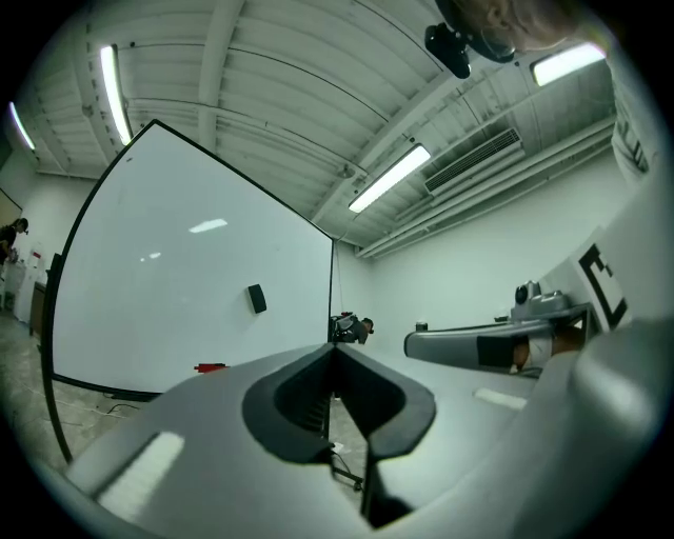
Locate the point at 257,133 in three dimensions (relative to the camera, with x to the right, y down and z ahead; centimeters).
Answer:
(-79.8, -134.6, 119.8)

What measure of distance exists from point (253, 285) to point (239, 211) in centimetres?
28.5

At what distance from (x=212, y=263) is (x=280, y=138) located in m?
1.545

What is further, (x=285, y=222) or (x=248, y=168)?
(x=248, y=168)

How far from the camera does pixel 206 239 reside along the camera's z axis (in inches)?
16.39

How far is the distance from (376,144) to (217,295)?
1607 millimetres

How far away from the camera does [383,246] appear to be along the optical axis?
8.316ft

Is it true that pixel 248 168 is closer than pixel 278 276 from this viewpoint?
No

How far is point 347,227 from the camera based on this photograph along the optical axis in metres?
2.686

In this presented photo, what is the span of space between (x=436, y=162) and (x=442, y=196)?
399 mm

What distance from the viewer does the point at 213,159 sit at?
1.402 ft

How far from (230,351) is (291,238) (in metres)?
0.527

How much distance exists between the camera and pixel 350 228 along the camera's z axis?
8.862 feet

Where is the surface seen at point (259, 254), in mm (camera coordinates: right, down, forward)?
(-304, -54, 580)

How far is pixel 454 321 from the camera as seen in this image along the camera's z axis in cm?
165.5

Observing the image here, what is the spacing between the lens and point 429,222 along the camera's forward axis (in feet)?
6.258

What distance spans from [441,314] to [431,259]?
0.779m

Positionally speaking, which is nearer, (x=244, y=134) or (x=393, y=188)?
(x=244, y=134)

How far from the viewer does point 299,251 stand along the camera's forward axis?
0.765m

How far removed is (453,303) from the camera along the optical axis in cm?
171.8

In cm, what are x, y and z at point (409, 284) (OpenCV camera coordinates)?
(109.6, 25.6, 231.7)

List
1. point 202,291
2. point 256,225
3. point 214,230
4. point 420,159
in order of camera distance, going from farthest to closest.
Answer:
1. point 420,159
2. point 256,225
3. point 214,230
4. point 202,291

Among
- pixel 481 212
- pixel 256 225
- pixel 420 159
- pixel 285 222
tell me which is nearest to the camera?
pixel 256 225
